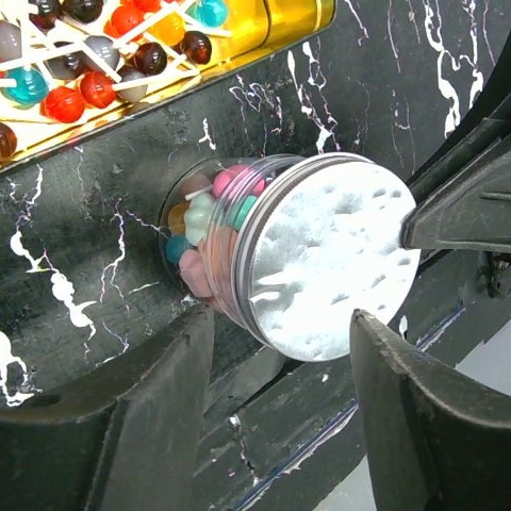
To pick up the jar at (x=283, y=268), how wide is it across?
I'd say 8.2 cm.

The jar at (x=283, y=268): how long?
I'd guess 12.0 cm.

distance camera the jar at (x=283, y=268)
About 16.7 cm from the camera.

